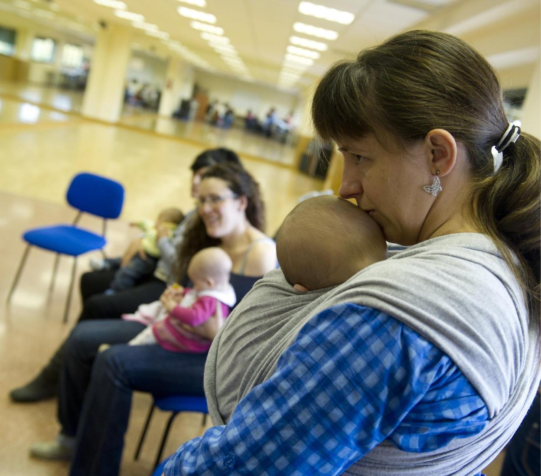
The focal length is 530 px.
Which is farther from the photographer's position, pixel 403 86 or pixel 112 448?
pixel 112 448

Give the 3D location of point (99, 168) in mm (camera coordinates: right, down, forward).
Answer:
(-3109, -1262, 9625)

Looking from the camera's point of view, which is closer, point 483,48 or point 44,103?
point 483,48

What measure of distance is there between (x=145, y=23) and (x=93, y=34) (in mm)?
12392

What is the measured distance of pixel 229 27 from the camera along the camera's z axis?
12539 millimetres

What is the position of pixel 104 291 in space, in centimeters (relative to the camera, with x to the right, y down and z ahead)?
(-105, 34, 337)

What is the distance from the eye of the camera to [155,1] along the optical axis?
11555 mm

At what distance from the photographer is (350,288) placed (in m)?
0.77

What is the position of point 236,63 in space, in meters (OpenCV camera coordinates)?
(-1.51, -7.71, 23.50)

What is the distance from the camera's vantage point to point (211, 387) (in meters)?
1.03

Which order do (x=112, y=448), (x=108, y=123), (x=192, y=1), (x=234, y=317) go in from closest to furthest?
(x=234, y=317) < (x=112, y=448) < (x=192, y=1) < (x=108, y=123)

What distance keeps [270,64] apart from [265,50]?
4258 mm

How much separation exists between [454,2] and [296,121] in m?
22.8

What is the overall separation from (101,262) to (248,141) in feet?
74.0

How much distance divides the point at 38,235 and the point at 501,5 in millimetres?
5048

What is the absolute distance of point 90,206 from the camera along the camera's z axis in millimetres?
4266

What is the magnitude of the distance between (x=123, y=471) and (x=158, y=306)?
772 millimetres

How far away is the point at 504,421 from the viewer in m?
0.82

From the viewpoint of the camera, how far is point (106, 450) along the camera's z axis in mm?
2029

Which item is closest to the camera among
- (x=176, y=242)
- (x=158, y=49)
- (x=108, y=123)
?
(x=176, y=242)

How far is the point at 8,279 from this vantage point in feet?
13.8

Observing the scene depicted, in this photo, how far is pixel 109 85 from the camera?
18141mm
